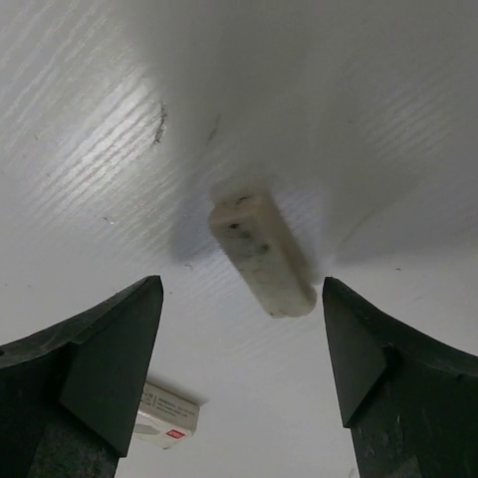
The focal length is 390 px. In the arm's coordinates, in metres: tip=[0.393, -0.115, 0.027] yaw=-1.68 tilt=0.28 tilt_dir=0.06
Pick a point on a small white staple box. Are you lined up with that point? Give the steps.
Small white staple box: at (165, 417)
Where the gripper would land: (240, 284)
Gap right in the image ≈ -0.043 m
Gap up in the image ≈ -0.096 m
Image right, in the arm's axes = (cos(yaw), sin(yaw)) = (cos(-1.68), sin(-1.68)) = (-0.109, -0.994)
Image up, in the arm's axes = (-sin(yaw), cos(yaw)) = (0.994, -0.109)
Move = gap right × image right + gap up × image up = -0.043 × (-0.109, -0.994) + (-0.096) × (0.994, -0.109) = (-0.091, 0.053) m
Goal = tip + move = (0.393, -0.115) + (-0.091, 0.053) = (0.302, -0.062) m
Distance to move = √((-0.091)² + 0.053²) = 0.105 m
Lined up (within 0.02 m)? 0.105 ≥ 0.02, so no
